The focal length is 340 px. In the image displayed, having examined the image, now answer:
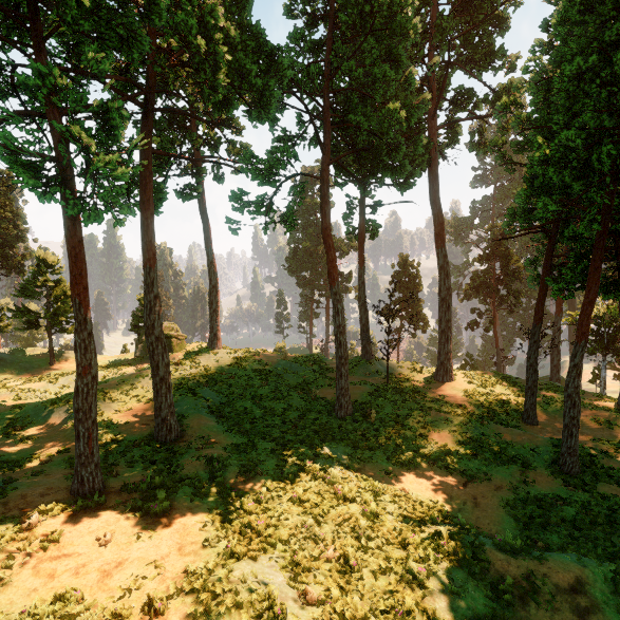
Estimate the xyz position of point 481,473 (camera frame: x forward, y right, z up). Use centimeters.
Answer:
(1523, 782, -746)

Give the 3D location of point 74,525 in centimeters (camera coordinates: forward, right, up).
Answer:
(919, -623, -572)

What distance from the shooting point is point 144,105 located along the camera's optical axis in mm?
14138

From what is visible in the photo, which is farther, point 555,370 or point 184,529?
point 555,370

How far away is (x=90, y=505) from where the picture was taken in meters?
10.1

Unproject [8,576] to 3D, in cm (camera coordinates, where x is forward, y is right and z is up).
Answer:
(746, -642, -569)

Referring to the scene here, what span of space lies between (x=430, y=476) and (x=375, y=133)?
17811 millimetres

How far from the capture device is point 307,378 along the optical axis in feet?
77.7

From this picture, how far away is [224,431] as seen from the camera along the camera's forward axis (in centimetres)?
1558

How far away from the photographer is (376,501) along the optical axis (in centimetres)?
1215

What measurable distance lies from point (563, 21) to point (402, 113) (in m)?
6.29

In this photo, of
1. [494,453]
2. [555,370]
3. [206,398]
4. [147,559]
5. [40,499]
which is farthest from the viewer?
[555,370]

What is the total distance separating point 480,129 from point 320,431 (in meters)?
28.6

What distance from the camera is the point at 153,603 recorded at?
6654 mm

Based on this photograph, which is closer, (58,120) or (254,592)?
(254,592)

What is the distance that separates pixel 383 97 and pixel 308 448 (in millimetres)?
23700

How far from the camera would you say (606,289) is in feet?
50.6

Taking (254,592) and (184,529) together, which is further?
(184,529)

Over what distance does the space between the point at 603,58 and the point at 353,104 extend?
11224mm

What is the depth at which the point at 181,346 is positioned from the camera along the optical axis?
3425 cm

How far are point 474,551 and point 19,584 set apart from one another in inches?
427

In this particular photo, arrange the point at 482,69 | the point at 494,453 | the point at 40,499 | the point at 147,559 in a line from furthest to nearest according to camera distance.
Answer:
the point at 482,69 > the point at 494,453 > the point at 40,499 > the point at 147,559

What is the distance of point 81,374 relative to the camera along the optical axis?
10.8 metres
